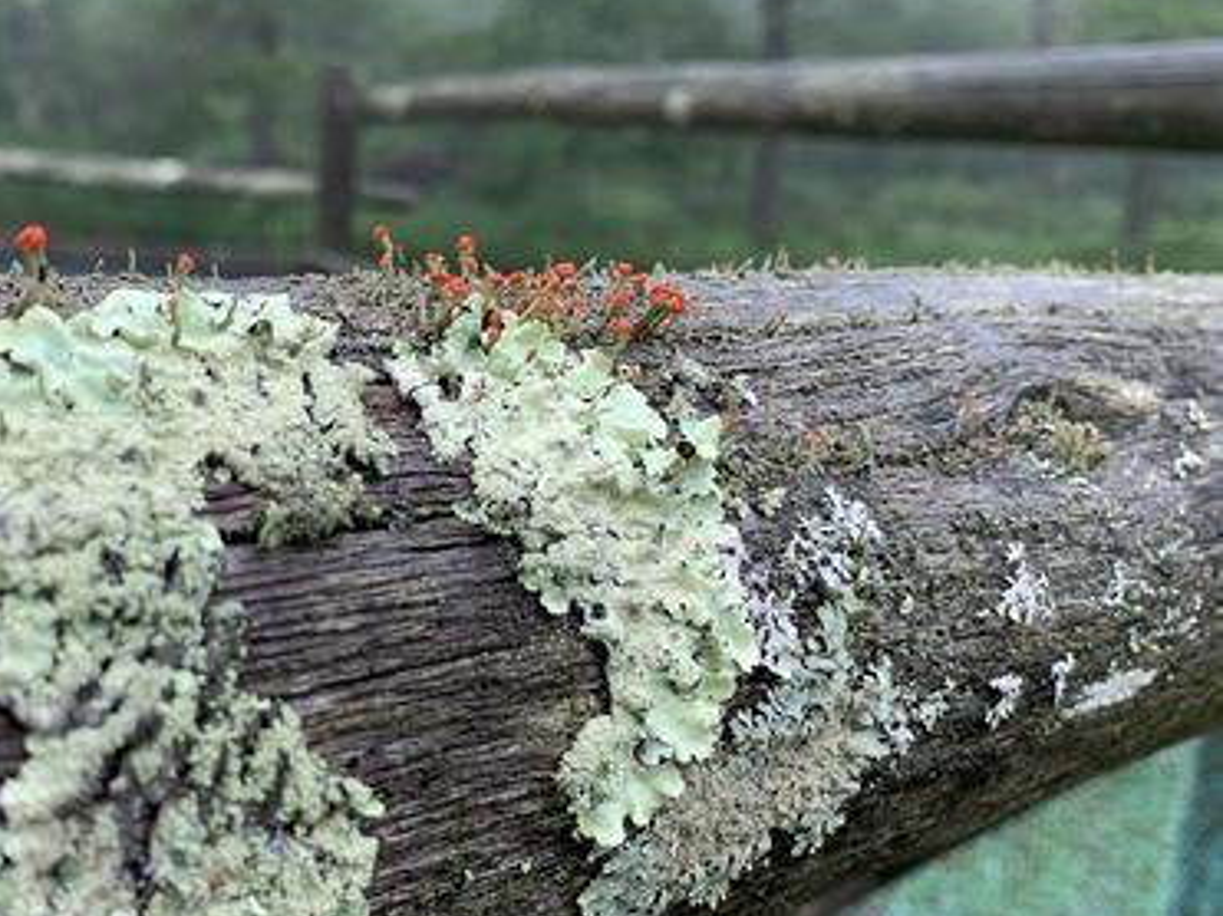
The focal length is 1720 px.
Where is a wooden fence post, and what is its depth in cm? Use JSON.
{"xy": [337, 156], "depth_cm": 407.9}
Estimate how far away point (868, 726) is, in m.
1.611
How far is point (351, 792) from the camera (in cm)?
150.0
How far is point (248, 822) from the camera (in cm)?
148.4
